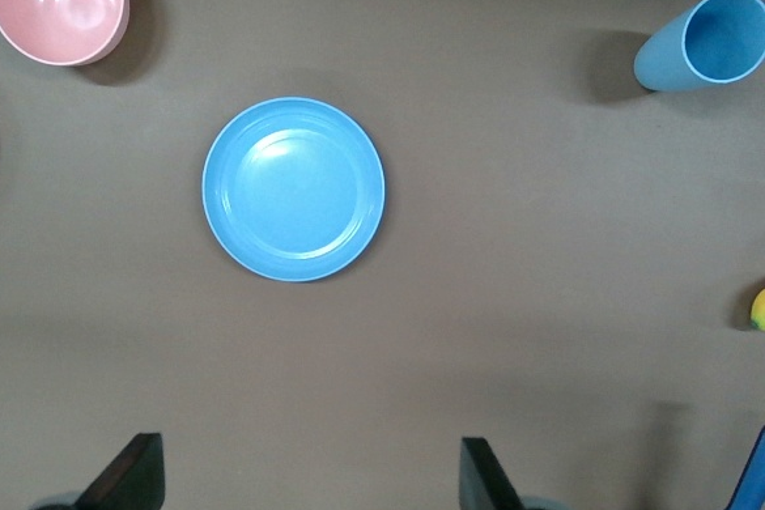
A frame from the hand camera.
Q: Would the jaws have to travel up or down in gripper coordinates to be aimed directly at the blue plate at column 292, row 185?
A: up
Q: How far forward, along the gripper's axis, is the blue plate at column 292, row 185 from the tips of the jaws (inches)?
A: about 16.3 inches
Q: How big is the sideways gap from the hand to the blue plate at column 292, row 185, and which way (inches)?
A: 1.9 inches to the left
